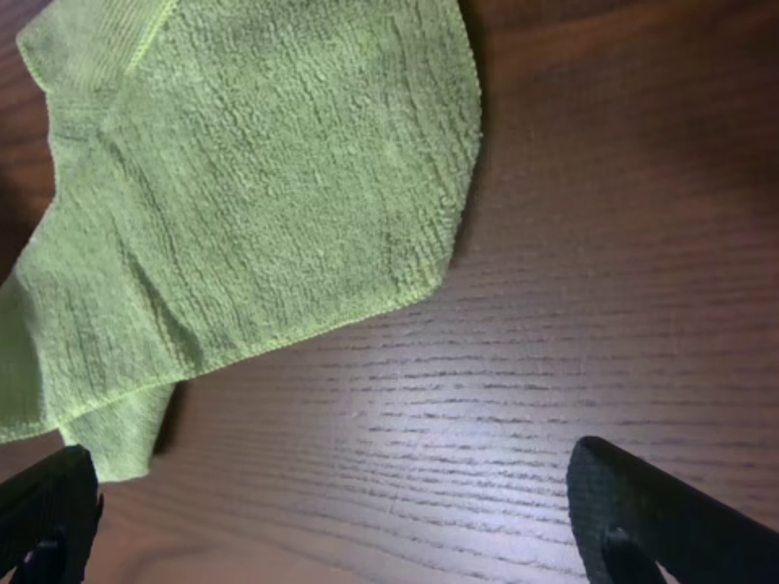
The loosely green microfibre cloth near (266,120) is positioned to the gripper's left.
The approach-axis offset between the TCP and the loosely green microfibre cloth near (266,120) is 12.7cm.
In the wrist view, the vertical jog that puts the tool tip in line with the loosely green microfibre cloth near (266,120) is 4.8cm up.
